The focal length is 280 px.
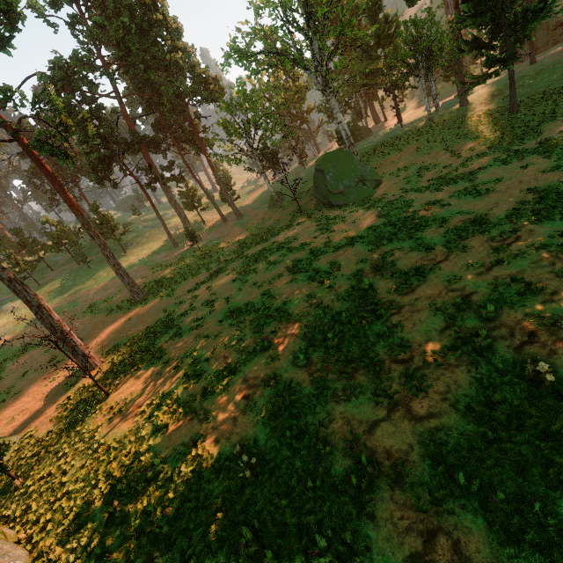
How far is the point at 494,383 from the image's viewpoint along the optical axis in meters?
7.66

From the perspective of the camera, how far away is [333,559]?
5.93 metres

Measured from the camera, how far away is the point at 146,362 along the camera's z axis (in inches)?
669

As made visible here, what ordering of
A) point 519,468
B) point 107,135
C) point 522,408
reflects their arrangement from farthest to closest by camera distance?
1. point 107,135
2. point 522,408
3. point 519,468

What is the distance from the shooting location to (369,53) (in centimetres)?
3806

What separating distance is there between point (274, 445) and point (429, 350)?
235 inches

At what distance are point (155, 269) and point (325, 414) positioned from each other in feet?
104

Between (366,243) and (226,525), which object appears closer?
(226,525)

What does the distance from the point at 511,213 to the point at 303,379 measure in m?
14.3

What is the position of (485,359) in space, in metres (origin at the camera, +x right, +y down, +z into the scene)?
(6.07, 2.32, 8.39)

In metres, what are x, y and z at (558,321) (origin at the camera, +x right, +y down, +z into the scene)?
(8.17, 1.18, 8.31)

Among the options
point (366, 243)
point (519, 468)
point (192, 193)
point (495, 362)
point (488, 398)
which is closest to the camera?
point (519, 468)

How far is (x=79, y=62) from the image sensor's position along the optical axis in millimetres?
35750

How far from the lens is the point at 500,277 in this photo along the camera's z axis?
11.0 meters

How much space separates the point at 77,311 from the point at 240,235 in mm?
21019

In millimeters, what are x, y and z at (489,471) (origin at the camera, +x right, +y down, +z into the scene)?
(4538, 4135, 6141)

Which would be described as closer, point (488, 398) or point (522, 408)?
point (522, 408)

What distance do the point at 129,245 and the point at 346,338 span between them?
48847 millimetres

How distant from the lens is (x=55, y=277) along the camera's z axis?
4422 centimetres

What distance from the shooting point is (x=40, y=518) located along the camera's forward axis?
401 inches

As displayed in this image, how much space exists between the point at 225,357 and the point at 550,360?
12051 mm

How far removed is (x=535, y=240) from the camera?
12.2 meters

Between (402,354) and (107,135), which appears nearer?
(402,354)
